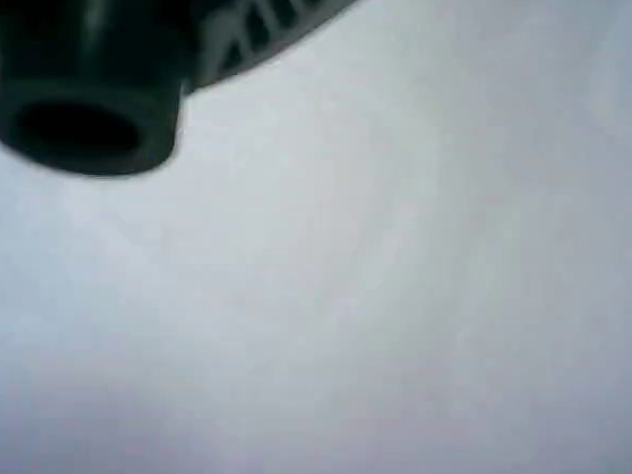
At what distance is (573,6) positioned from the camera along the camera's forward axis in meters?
0.16

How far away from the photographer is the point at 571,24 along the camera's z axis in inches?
6.39

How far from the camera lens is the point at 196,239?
200 millimetres

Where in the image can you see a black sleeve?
[84, 101]

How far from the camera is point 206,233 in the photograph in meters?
0.20
